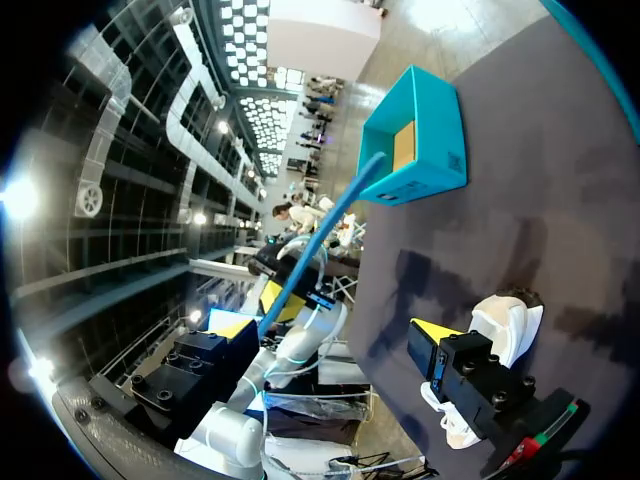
Q: Find the depth of pixel x=382, y=360. (in meters) Leave out the unit.
A: 0.61
Q: Pixel x=223, y=249 and pixel x=340, y=408: which of them is farther from the lens?
A: pixel x=223, y=249
Q: I'm wondering how far pixel x=347, y=235 is from pixel x=340, y=408. (in meters) Leave out the unit.
A: 2.12
Q: distance from camera to pixel x=347, y=235? (in meters) Leave out the unit.
A: 2.50
Q: How long would a straight line from pixel x=232, y=194 to pixel x=362, y=95 be? (in meters) Leave out the unit.
A: 5.59
Q: Depth difference? pixel x=232, y=194 vs. pixel x=217, y=135. (in meters) Leave out the unit.
A: 1.38
Q: What is the distance between the camera and pixel x=362, y=95? (in meters) Leave out the unit.
A: 3.91
Q: What's the distance between pixel x=217, y=135 and pixel x=382, y=360? (in meters) Leave out the unit.
A: 7.65
